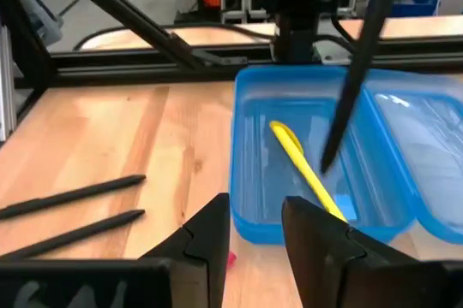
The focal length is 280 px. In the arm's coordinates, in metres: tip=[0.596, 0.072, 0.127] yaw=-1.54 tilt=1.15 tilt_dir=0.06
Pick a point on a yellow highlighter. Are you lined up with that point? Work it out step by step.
Yellow highlighter: pixel (286, 137)
Where the gripper would land if it went straight down: (255, 305)
Error right in the image ≈ 0.043 m
Error up in the image ≈ 0.155 m
Image right, in the arm's axes = (cos(yaw), sin(yaw)) = (cos(-1.54), sin(-1.54)) = (0.031, -1.000)
Image up, in the arm's axes = (-sin(yaw), cos(yaw)) = (1.000, 0.031)
Move = error right · image right + error up · image up = 0.043 · (0.031, -1.000) + 0.155 · (1.000, 0.031) = (0.156, -0.038) m
Target = tip + move = (0.596, 0.072) + (0.156, -0.038) = (0.752, 0.034) m
Distance to move = √(0.156² + (-0.038)²) = 0.161 m
Lined up (within 0.02 m)? 0.161 ≥ 0.02, so no
